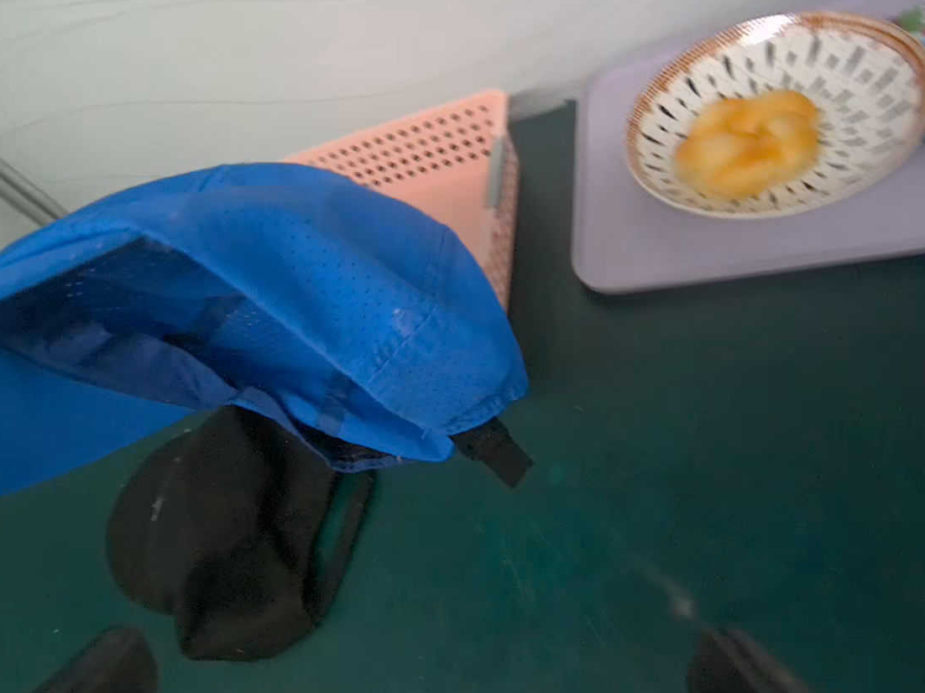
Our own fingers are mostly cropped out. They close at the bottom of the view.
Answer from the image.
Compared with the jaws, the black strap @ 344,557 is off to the left.
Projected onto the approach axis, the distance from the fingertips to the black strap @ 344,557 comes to 26 centimetres.
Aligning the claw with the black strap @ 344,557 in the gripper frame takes 6 centimetres left and 25 centimetres down.
